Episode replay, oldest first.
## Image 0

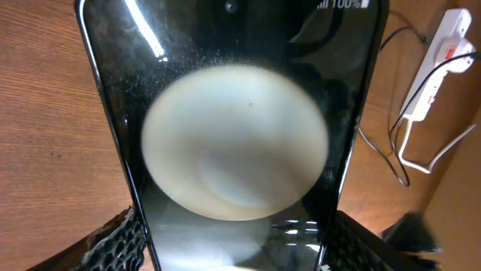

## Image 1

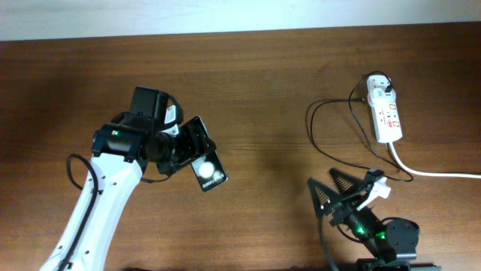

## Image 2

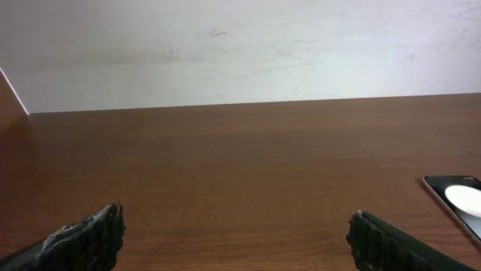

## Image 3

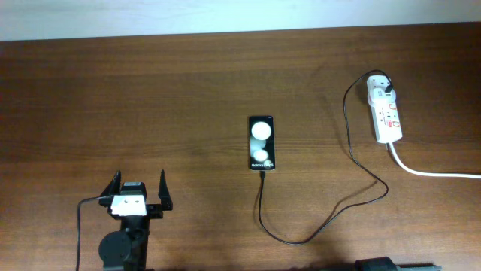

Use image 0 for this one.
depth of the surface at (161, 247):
9.8 cm
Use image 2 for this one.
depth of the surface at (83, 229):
7.3 cm
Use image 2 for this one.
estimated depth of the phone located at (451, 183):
33.6 cm
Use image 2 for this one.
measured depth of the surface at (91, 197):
35.4 cm
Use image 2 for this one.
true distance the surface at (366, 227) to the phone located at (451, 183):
35.2 cm
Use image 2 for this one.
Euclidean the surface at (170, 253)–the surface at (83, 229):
22.5 cm
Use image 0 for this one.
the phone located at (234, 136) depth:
7.6 cm
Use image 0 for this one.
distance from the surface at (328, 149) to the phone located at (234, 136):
3.0 cm
